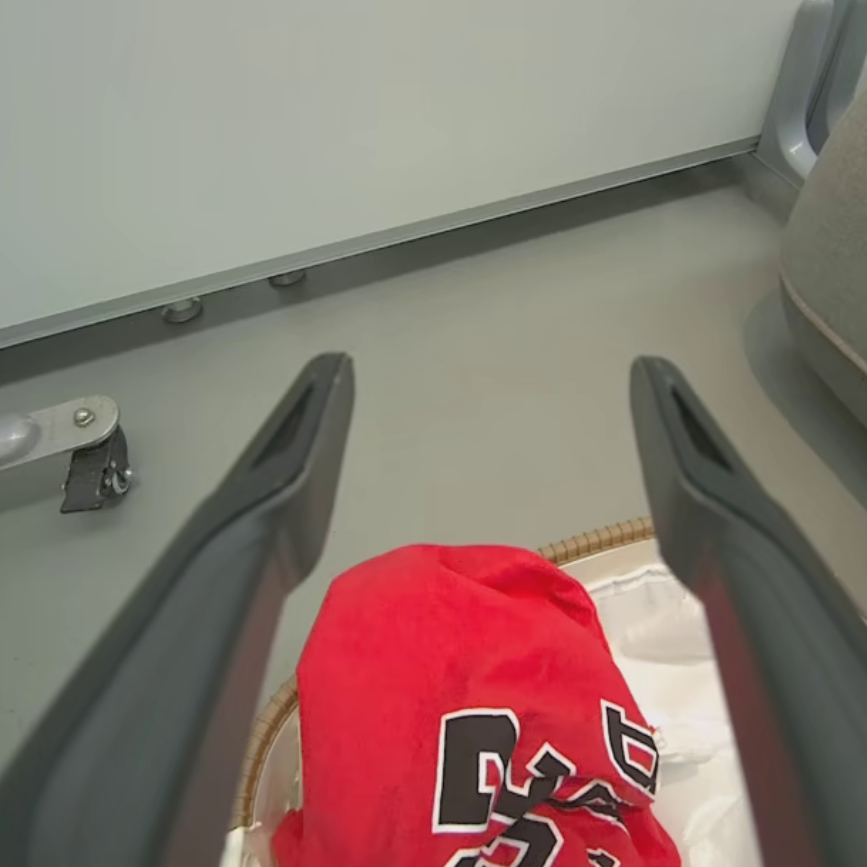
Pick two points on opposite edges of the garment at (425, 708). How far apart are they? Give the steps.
Actual size ≈ 15.4 cm
Edges: (301, 708), (637, 708)
Size in pixels = 637 - 301 = 336 px
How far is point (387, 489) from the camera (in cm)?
56.9
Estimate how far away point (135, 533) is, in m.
0.540
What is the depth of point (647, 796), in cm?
31.9
